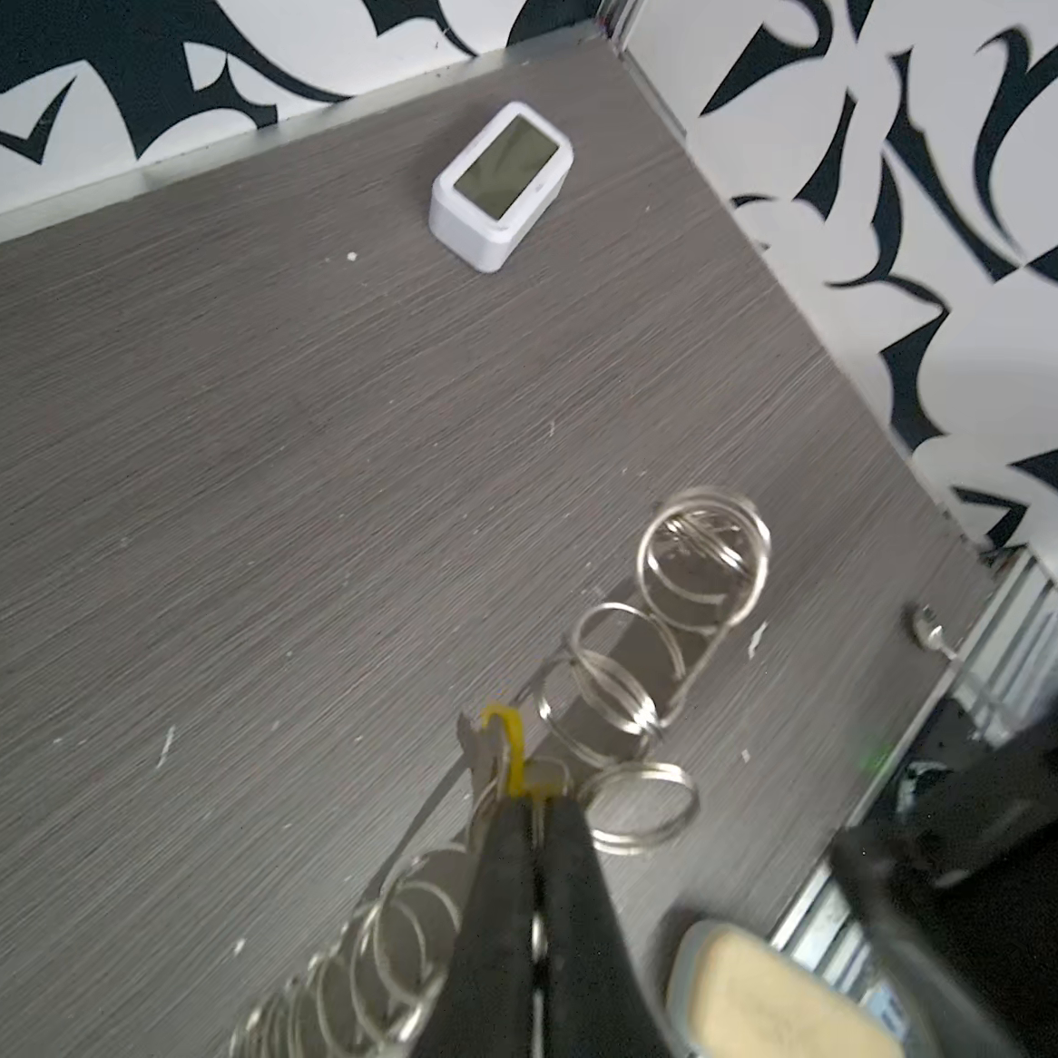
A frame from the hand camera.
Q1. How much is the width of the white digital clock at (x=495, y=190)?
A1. 8.0cm

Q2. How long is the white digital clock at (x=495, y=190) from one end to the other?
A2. 14.3cm

